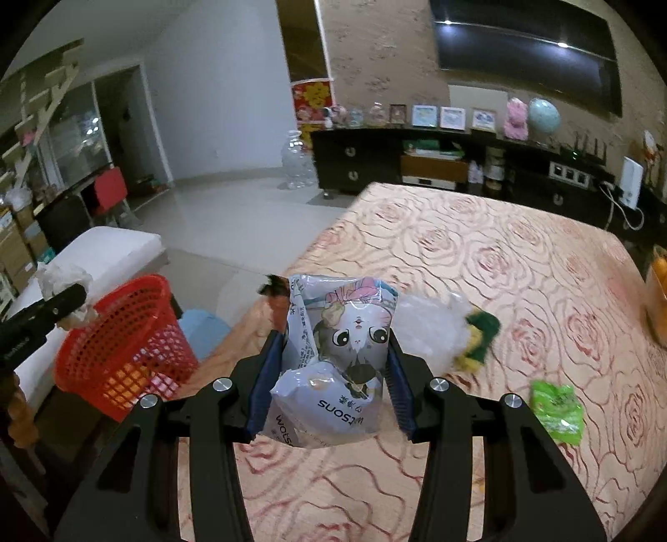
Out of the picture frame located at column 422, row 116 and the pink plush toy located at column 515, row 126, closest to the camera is the pink plush toy.
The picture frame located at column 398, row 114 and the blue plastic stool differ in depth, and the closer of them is the blue plastic stool.
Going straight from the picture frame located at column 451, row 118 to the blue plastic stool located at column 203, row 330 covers 1324 mm.
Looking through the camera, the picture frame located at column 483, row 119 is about 908 mm away.
